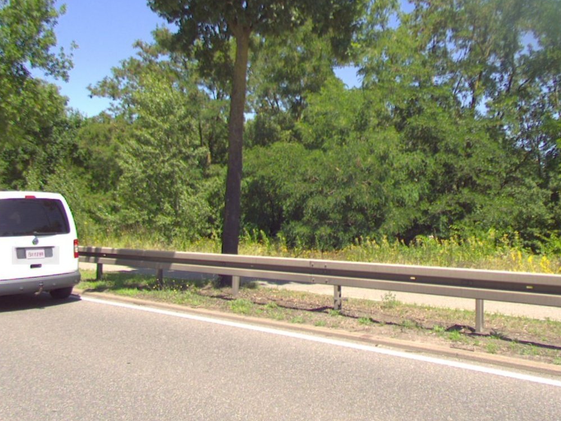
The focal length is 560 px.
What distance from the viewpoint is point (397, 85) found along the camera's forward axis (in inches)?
792

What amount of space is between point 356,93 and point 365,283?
14.7 meters

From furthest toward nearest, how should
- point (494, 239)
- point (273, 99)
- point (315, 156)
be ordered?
point (273, 99)
point (315, 156)
point (494, 239)

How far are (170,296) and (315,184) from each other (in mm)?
12450

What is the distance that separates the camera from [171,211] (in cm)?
2353

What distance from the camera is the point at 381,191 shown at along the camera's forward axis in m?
18.0

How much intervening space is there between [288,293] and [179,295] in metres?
1.82

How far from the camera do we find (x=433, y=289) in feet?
20.0

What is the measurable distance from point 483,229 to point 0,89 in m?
16.3

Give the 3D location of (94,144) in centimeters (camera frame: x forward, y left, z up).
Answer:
(3595, 1175, 407)

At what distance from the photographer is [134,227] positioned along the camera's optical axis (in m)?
23.6

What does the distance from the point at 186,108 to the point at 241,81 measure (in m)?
19.0

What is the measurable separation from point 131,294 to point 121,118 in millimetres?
29340

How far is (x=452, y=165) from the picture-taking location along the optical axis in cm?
2078

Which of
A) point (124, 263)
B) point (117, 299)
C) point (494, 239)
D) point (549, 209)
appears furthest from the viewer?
point (549, 209)

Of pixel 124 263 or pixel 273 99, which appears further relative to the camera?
pixel 273 99

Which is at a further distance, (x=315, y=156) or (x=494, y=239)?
(x=315, y=156)

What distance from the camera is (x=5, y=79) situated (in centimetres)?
1780

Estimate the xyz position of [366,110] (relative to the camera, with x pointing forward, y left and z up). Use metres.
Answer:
(20.59, -3.23, 3.61)

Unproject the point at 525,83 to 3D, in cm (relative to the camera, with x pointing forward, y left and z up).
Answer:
(2092, -938, 473)

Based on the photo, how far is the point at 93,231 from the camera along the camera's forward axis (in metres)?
8.87

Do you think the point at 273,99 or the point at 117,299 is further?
the point at 273,99

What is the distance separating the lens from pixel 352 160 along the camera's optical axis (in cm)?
1906
